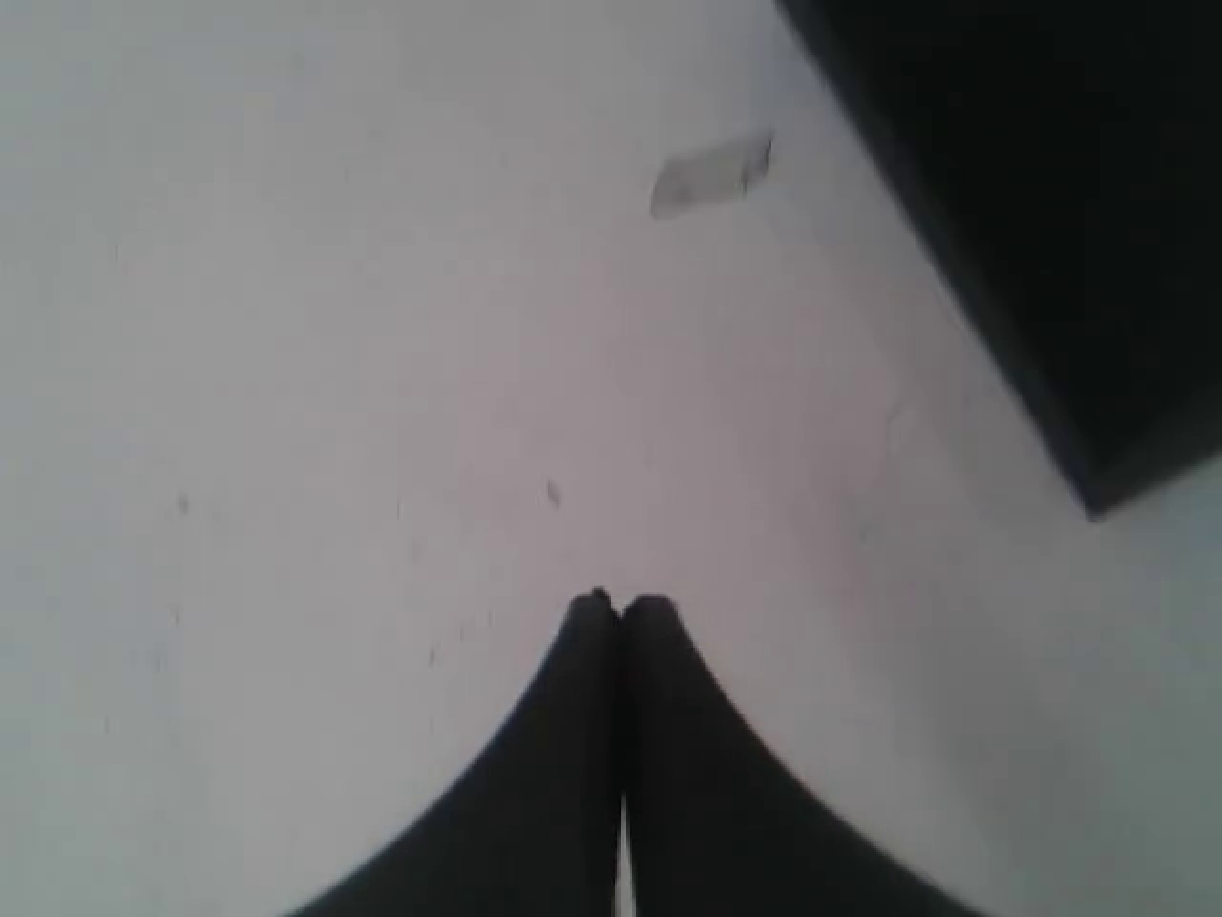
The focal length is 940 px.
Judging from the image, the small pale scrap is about 4.9 centimeters long.
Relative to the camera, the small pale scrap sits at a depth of 37.7 centimeters.
